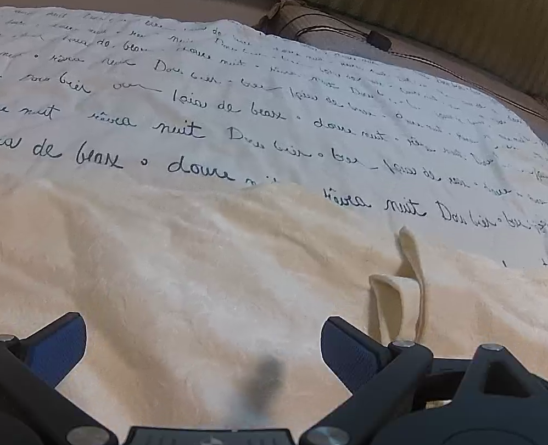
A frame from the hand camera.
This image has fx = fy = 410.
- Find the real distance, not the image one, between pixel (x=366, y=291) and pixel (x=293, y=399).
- about 8.8 cm
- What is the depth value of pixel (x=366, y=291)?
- about 23.9 cm
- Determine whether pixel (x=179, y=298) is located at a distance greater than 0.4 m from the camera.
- nope
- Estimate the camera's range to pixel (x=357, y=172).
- about 38.4 cm
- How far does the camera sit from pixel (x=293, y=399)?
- about 17.4 cm
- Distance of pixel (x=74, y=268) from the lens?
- about 19.1 cm
